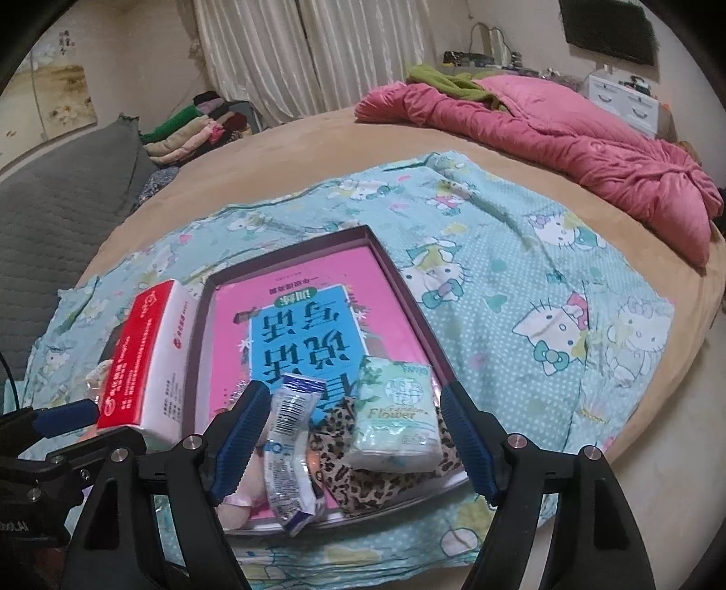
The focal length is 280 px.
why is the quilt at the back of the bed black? it isn't black, the quilt back there is pink.
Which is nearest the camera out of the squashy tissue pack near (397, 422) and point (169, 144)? the squashy tissue pack near (397, 422)
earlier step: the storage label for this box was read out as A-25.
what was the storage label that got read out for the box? the label was read out as A-25.
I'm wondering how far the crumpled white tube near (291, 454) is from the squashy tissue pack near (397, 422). 7.4 cm
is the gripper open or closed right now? it's open
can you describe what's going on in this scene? a black gripper is reaching over a bed with a light blue hello kitty sheet, where a shallow box holds a pink book, a leopard print cloth and a couple of packaged items. a red and white carton stands beside the box. further back there's a rumpled pink quilt, a pile of folded clothes and pale curtains.
